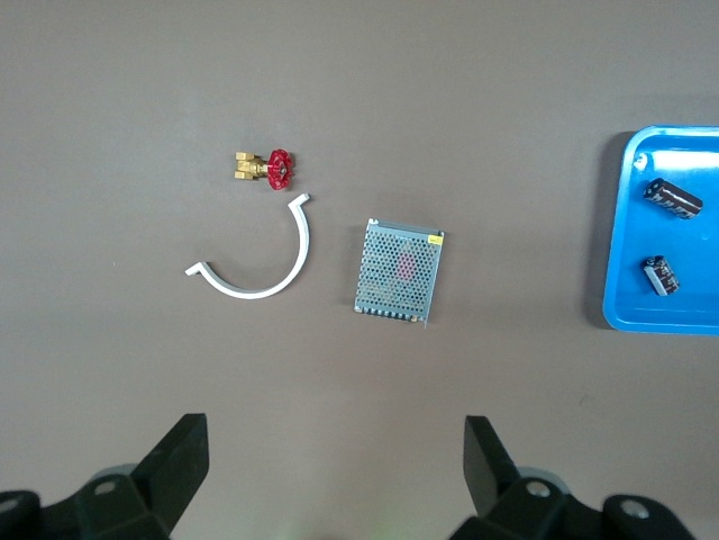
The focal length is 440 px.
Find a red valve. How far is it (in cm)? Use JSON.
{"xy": [281, 160], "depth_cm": 55.1}
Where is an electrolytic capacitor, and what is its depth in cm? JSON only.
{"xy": [660, 191], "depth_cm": 54.4}
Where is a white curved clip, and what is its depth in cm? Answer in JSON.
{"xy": [203, 269], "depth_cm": 59.5}
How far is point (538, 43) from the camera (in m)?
0.55
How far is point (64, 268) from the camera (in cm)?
62.7
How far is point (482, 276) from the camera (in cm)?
60.1
